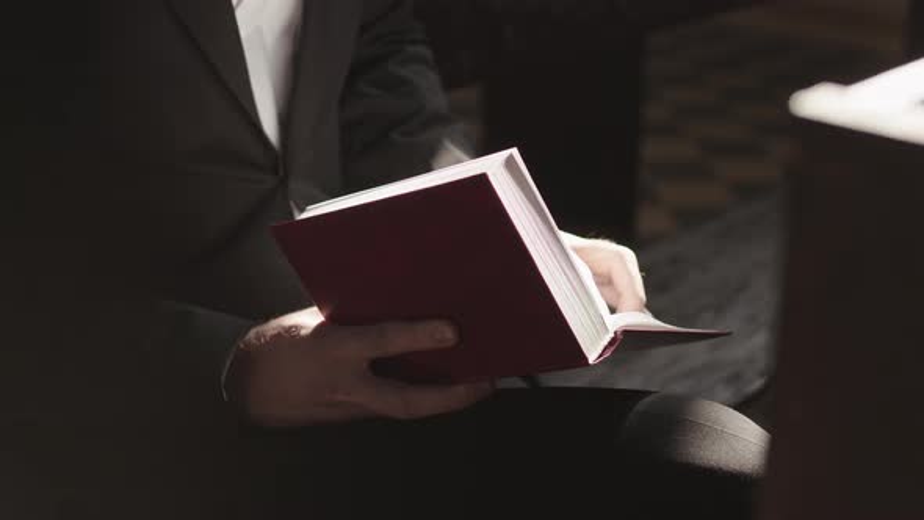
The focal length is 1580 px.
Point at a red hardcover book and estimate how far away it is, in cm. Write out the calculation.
Position in the image: (464, 274)
Edges: (273, 227), (721, 334)
Size in the image = sqrt((721 - 273)**2 + (334 - 227)**2) = 461 px
Actual size ~ 30.0 cm
Depth = focal length * actual size / size in the image = 1580 * 30.0 / 461 = 102.8 cm
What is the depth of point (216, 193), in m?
1.256
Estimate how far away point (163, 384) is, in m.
1.205
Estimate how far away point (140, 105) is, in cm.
119.8
